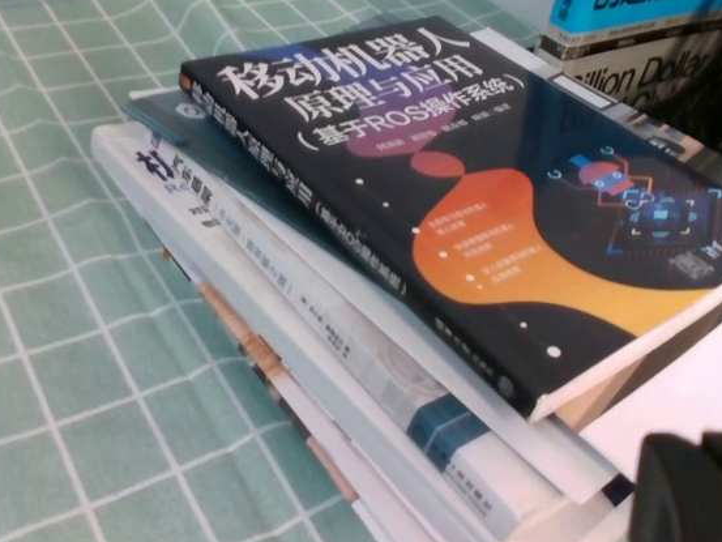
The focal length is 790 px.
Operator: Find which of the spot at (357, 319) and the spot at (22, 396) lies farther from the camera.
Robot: The spot at (22, 396).
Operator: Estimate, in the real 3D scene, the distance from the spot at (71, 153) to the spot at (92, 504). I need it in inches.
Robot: 10.3 inches.
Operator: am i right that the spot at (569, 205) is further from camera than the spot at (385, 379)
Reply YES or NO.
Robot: YES.
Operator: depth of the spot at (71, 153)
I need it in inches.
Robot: 20.6 inches.
